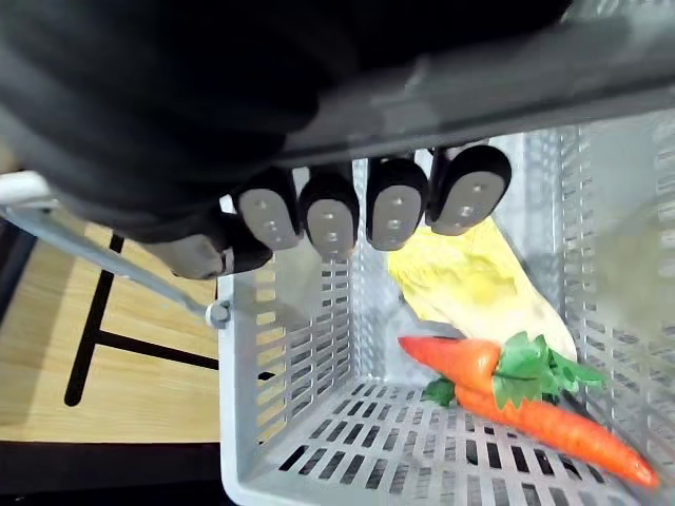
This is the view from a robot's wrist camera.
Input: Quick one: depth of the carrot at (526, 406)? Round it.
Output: 9 in
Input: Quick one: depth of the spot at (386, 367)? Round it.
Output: 13 in
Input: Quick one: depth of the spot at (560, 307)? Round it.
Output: 11 in
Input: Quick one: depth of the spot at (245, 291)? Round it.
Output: 8 in
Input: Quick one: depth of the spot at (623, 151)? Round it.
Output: 7 in
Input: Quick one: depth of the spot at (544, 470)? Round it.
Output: 8 in
